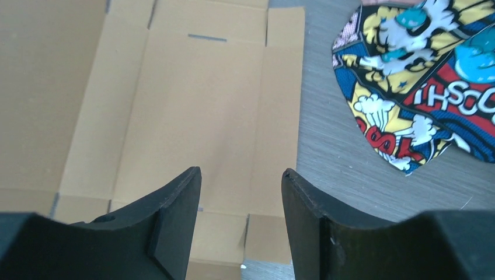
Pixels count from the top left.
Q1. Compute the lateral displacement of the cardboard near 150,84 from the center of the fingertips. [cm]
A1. left: 13 centimetres

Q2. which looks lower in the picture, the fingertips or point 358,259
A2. point 358,259

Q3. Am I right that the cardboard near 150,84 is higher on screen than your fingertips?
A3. yes

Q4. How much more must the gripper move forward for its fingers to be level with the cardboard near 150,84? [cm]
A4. 22 centimetres

